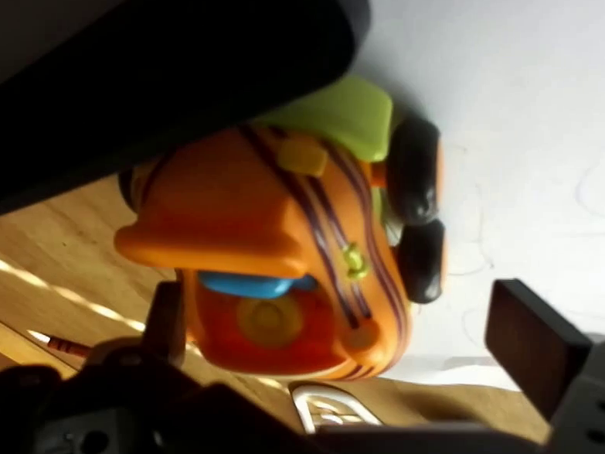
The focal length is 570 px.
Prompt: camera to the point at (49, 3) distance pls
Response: 15.1 centimeters from the camera.

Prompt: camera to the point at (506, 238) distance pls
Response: 20.2 centimeters from the camera.

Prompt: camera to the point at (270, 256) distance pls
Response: 12.5 centimeters from the camera.

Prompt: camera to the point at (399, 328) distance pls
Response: 17.3 centimeters from the camera.

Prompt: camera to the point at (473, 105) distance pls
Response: 15.9 centimeters from the camera.

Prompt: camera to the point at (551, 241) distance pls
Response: 19.8 centimeters from the camera.

